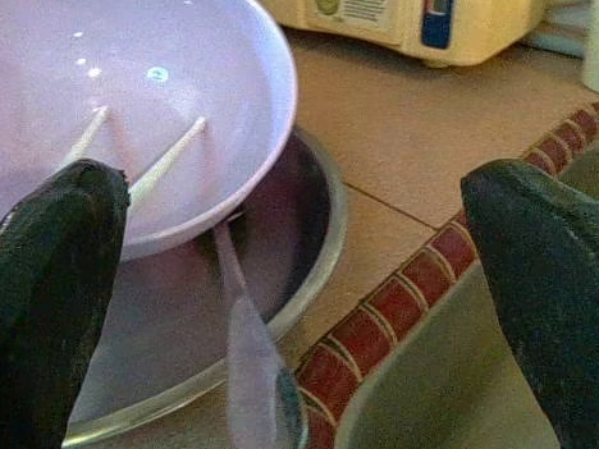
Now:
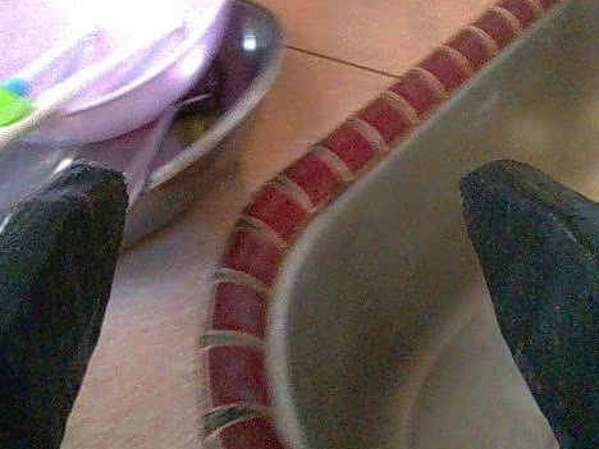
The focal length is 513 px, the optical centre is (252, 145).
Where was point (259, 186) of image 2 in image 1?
[304, 344]
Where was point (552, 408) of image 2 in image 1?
on the gripper
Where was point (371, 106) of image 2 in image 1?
[412, 261]
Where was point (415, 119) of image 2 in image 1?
[452, 278]
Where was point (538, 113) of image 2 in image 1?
hidden
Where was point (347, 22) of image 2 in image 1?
[370, 149]
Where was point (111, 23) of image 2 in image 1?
[132, 115]
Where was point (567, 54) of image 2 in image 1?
hidden
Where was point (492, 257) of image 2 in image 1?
on the gripper
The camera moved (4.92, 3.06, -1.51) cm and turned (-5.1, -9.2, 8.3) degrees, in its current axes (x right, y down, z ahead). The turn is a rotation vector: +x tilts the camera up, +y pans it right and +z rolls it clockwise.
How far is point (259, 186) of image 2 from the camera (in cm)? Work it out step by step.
Match in image 1: (304, 344)
Lens distortion: small
Corrected for the turn = (304, 344) rotated by (5.1, 9.2, -8.3) degrees = (412, 283)
Disparity in x = 412 - 259 = 153 px
Pixels from centre = 412 - 252 = 160 px
Depth = (focal length · move right - pixels from centre · move ahead) / disparity = (513 · 4.92 - 160 · (-1.51)) / 153 = (2523.96 - (-241.6)) / 153 = 2765.56 / 153 = 18.1 cm
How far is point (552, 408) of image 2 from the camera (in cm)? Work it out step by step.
Match in image 1: it moves with the camera, so can't triangulate
Depth by eye ≈ 7.1 cm
